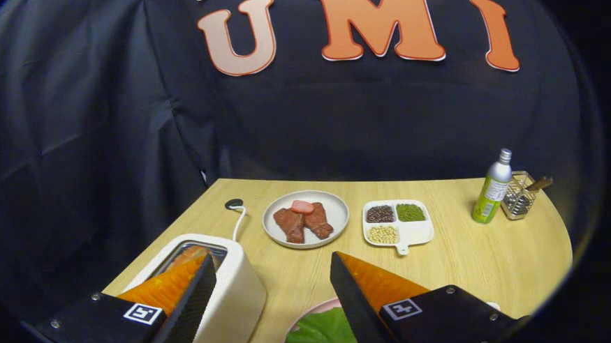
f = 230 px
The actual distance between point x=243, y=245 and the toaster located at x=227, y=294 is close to 10.4 in.
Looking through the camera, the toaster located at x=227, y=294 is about 7.6 in away.
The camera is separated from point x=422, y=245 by 15.8 in.
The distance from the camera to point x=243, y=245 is 17.8 in.
